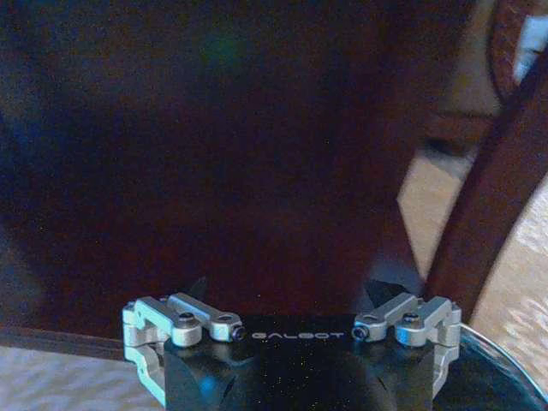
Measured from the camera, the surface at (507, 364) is 13.9 in away.
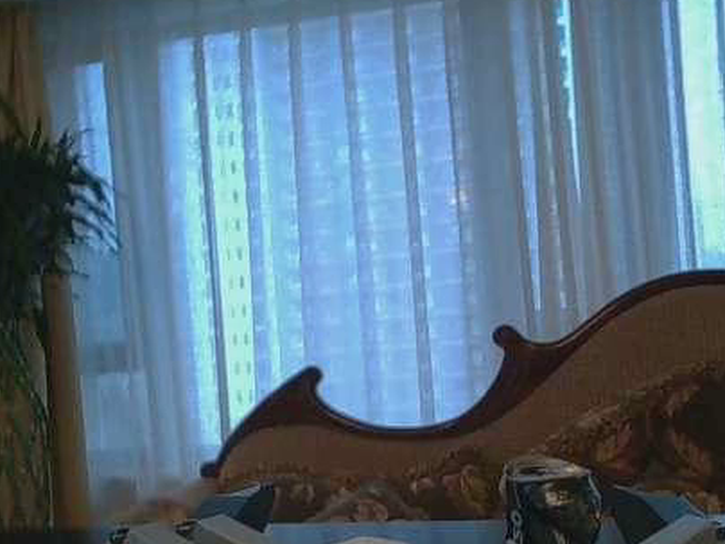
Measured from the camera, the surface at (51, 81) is 113.7 in away.
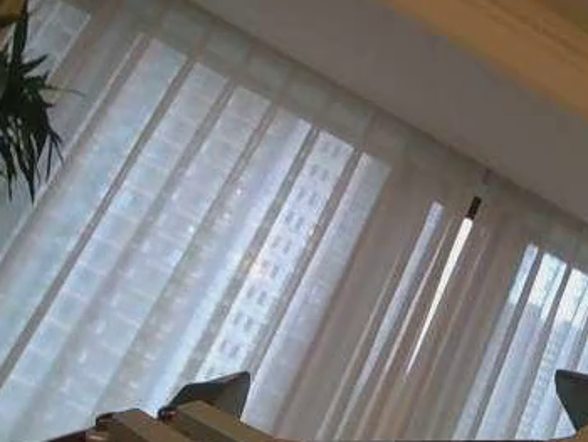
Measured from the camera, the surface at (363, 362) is 103.1 in away.
